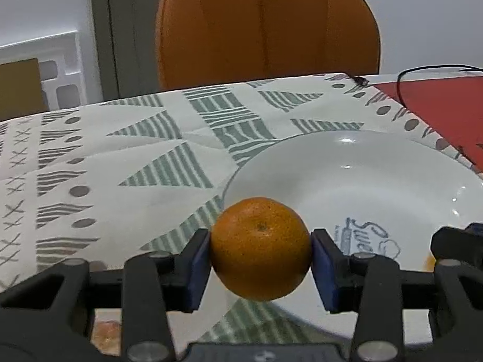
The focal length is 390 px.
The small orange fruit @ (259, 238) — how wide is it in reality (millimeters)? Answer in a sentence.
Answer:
Width-wise, the small orange fruit @ (259, 238) comes in at 35 millimeters.
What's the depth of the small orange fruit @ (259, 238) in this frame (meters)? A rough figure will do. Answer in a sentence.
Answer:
The camera sees the small orange fruit @ (259, 238) at a depth of 0.13 meters.
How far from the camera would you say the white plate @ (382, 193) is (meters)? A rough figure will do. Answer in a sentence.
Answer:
The camera is separated from the white plate @ (382, 193) by 0.31 meters.
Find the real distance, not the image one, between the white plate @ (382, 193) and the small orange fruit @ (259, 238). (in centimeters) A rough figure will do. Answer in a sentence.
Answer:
As the crow flies, the white plate @ (382, 193) to the small orange fruit @ (259, 238) is 21 centimeters.
